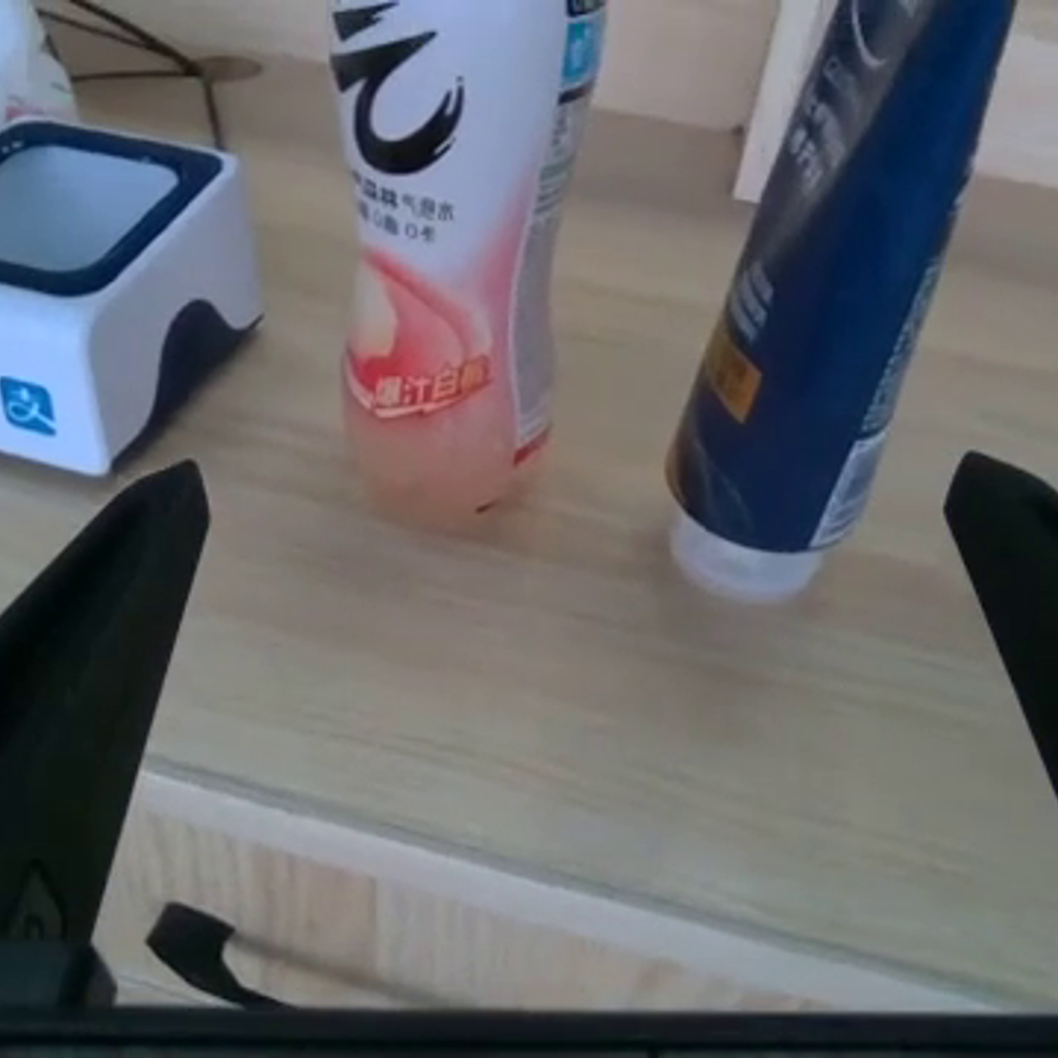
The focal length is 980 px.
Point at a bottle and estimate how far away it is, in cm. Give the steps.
Pixel: (783, 436)
Opposite edges: (745, 253), (924, 318)
Apparent size = √((924 − 745)² + (318 − 253)²) = 190 px
True size ≈ 4.7 cm
Depth = focal length × true size ÷ apparent size = 980 × 4.7 ÷ 190 = 24.2 cm
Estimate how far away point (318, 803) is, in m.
0.249
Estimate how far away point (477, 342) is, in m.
0.274
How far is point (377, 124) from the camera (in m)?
0.236
